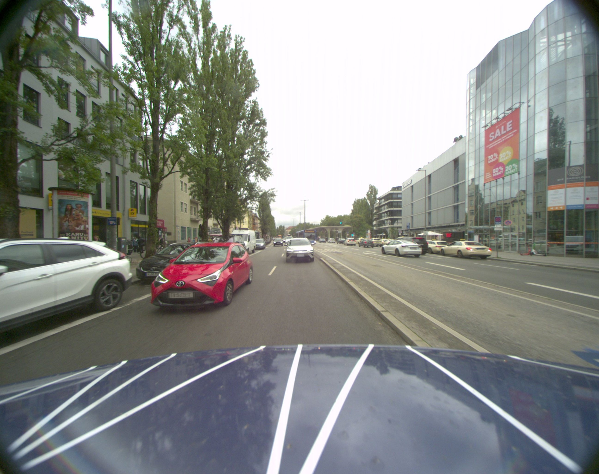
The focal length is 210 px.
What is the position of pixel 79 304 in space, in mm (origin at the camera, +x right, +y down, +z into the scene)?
(-4392, 1283, 4179)

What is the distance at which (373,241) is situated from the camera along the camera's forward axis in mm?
34733

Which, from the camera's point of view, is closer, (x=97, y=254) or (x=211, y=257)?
(x=97, y=254)

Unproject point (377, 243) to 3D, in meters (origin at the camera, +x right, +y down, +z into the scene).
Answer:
(14.45, 0.81, 39.27)

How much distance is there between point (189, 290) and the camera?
4291mm

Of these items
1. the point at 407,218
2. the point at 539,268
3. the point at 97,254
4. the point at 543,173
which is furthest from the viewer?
the point at 407,218

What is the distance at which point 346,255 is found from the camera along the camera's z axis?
54.4ft

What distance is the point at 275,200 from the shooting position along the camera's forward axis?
28.8 metres

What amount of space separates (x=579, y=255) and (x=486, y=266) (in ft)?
48.7

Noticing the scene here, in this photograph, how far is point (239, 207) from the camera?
28537 millimetres

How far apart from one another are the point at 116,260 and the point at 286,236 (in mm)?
44840

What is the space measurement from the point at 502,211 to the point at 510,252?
4872mm

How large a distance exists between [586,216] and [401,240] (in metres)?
21.3

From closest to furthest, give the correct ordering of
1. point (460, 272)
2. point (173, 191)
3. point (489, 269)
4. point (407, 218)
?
1. point (460, 272)
2. point (489, 269)
3. point (173, 191)
4. point (407, 218)

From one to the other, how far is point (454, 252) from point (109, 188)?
976 inches

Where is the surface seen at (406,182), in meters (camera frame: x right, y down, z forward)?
(34.80, -18.52, 69.33)

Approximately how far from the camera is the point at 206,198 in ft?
75.4

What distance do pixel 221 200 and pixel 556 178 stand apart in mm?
32590

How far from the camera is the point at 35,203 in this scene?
13887mm

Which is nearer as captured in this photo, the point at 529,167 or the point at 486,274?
the point at 486,274

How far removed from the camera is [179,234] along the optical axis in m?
37.5

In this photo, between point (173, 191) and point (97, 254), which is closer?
point (97, 254)

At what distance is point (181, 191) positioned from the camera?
38.5m
